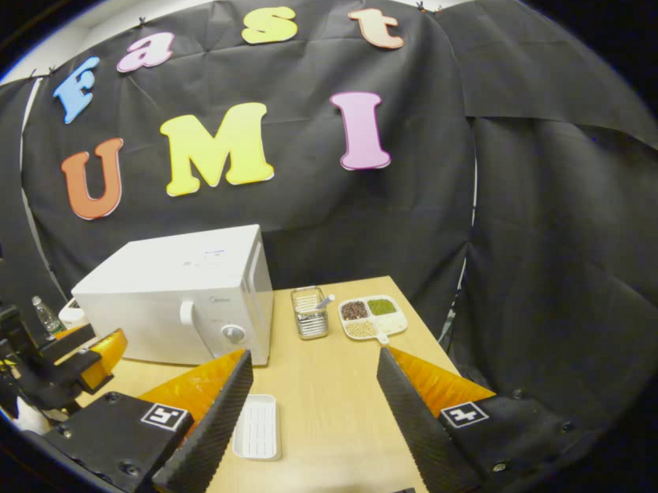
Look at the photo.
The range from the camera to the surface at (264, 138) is 0.697 m.
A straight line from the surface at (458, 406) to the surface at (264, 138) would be 0.811 m long.
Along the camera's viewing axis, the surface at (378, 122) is 0.705 m out.
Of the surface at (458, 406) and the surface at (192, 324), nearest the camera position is the surface at (458, 406).
